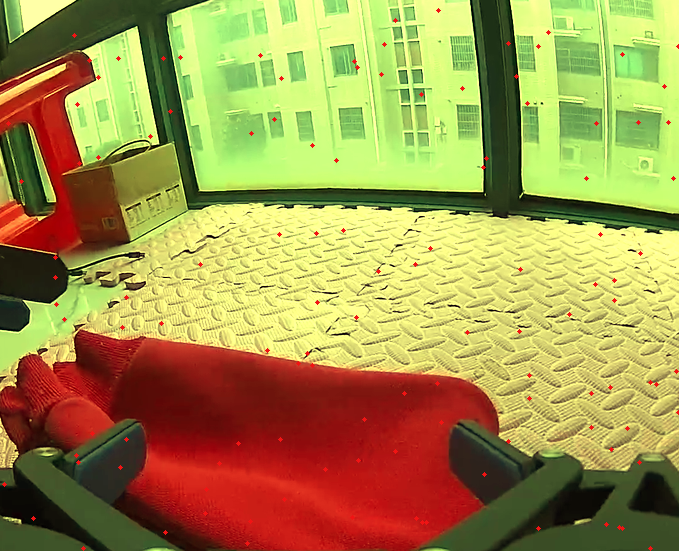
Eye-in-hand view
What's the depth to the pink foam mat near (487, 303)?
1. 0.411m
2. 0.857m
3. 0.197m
1
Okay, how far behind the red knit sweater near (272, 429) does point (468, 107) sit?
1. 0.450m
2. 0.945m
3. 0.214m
1
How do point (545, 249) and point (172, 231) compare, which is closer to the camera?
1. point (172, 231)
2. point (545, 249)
2
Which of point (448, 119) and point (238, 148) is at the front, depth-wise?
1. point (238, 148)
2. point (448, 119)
2
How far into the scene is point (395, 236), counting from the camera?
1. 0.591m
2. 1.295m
1
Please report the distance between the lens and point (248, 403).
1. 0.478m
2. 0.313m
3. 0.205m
3
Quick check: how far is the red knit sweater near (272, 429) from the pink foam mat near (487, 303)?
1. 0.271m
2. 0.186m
1
